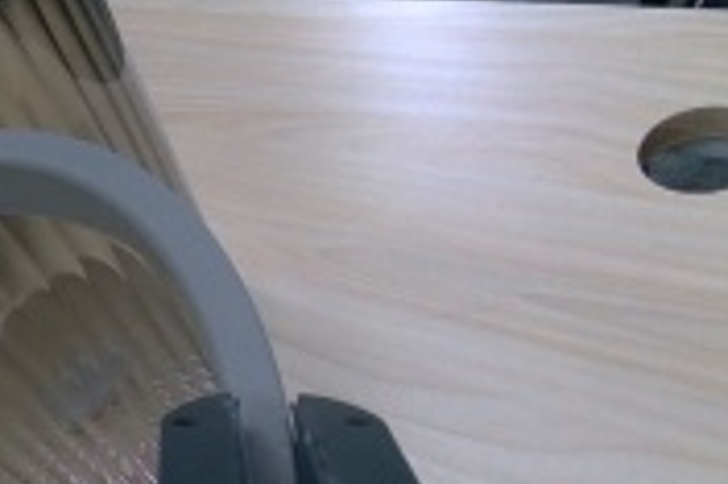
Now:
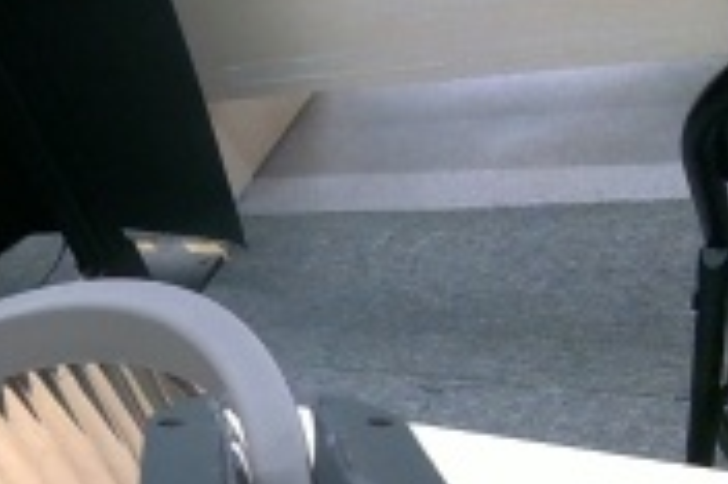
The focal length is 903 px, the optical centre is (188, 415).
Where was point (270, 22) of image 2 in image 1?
out of view
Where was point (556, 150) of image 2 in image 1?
out of view
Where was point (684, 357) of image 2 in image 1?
hidden
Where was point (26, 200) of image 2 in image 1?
out of view
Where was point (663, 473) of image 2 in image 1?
[502, 8]
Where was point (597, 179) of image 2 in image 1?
out of view
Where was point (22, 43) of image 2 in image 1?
out of view
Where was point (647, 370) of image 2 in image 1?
hidden
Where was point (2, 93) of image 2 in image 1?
out of view
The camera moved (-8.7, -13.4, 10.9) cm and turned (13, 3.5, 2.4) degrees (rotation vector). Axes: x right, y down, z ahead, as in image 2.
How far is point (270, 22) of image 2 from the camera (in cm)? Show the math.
Match in image 1: out of view, so can't triangulate
Estimated depth ≈ 155.7 cm
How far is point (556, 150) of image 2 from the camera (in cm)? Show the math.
Match in image 1: out of view, so can't triangulate
Estimated depth ≈ 166.2 cm
